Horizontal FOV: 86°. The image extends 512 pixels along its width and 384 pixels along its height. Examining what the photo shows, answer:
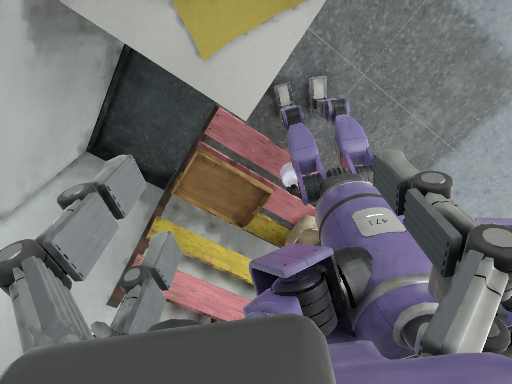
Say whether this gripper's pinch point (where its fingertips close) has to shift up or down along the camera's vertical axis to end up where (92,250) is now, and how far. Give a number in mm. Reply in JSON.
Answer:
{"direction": "down", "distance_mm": 22}

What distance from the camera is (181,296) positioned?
1211 mm

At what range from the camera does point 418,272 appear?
0.456m

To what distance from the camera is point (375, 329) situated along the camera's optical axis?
1.509 ft

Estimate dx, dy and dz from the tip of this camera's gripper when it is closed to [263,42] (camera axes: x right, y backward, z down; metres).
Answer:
(0.016, -0.535, -0.374)

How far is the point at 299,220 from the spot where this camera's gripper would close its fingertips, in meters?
1.517

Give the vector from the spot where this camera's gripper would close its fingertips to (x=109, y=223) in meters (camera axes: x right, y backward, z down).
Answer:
(-0.066, 0.036, 0.013)

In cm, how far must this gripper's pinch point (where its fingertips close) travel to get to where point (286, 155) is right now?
128.8

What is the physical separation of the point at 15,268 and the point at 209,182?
1.427m

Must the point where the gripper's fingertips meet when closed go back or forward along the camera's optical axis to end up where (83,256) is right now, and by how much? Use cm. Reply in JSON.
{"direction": "back", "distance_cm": 5.4}

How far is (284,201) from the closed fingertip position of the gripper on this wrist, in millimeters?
1432

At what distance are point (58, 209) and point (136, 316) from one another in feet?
5.000

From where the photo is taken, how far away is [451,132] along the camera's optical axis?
5.813 feet

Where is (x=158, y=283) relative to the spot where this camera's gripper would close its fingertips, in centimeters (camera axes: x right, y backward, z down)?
(-5.8, -0.2, 5.1)

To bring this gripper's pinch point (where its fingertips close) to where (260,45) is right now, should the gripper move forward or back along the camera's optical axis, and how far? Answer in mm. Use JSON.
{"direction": "forward", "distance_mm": 539}

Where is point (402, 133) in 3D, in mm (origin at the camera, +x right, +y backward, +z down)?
(942, -1775, -376)

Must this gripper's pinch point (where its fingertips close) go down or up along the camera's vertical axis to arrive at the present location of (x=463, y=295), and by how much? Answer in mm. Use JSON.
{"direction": "down", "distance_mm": 27}

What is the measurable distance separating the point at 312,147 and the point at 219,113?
0.517 m

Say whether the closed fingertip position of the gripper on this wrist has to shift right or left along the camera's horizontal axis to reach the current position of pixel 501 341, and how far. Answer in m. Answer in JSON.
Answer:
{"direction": "right", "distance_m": 0.076}

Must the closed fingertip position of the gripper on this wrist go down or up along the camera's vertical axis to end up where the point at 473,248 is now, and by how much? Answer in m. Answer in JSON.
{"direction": "down", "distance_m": 0.017}
